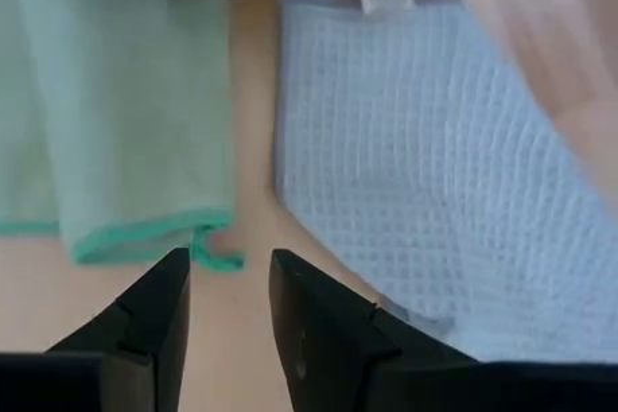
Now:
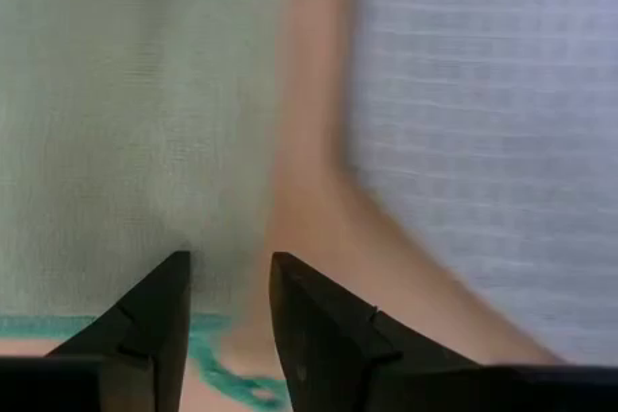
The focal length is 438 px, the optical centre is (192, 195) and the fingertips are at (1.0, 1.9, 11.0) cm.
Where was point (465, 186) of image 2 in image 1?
[345, 208]
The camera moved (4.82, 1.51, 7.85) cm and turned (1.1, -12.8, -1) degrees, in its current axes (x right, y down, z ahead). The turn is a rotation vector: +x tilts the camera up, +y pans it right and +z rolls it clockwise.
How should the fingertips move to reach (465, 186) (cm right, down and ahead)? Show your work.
Same point in image 1: (345, 208)
Lens distortion: small
With the camera's turn undone = (345, 208) rotated by (-1.1, 12.8, 1) degrees = (466, 222)
Shift in y = 222 - 186 = 36 px
Pixels from centre = 222 - 195 = 27 px
Depth = (focal length × move down - pixels from centre × move ahead) / shift = (438 × 1.51 - 27 × 7.85) / 36 = (661.38 - 211.95) / 36 = 449.43 / 36 = 12.5 cm
Right of the camera = (x - centre x) × depth / focal length = (465 - 192) × 12.5 / 438 = 7.8 cm
Down from the camera = (y - centre y) × depth / focal length = (186 - 195) × 12.5 / 438 = -0.3 cm
From the fingertips = (right, down, depth) - fingertips = (7.8, -0.3, 12.5) - (1.0, 1.9, 11.0) = (6.8, -2.2, 1.5) cm
Between the fingers? no
